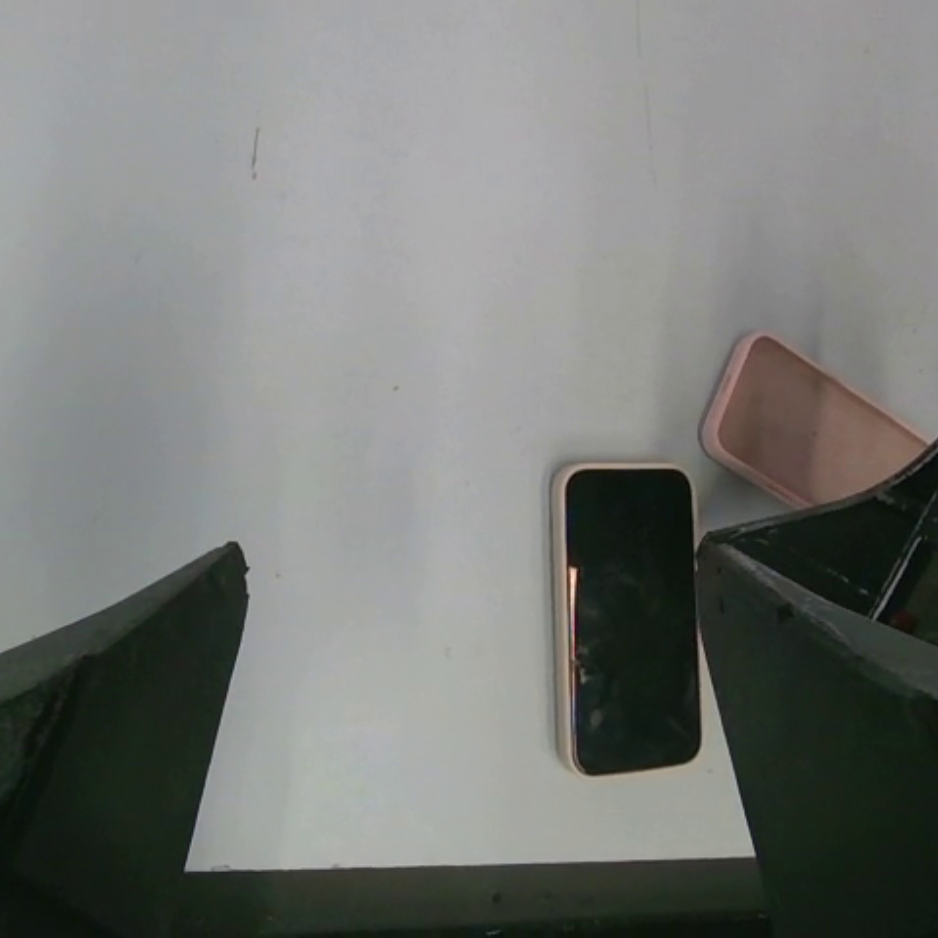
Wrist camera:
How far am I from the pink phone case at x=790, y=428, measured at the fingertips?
About 31 centimetres straight-line.
